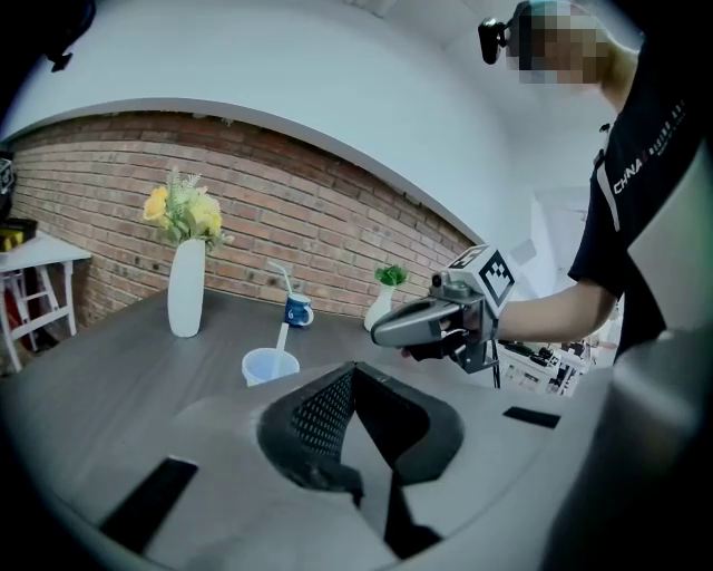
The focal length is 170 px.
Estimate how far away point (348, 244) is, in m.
0.755
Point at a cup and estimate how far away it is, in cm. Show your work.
Position in the image: (298, 310)
Edge pixels: (285, 309), (312, 312)
Span in the image = sqrt((312 - 285)**2 + (312 - 309)**2) = 27 px
Physical span ~ 8.5 cm
Depth = focal length * physical span / span in the image = 170 * 8.5 / 27 = 53.5 cm
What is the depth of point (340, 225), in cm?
72.4
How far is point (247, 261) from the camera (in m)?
0.595
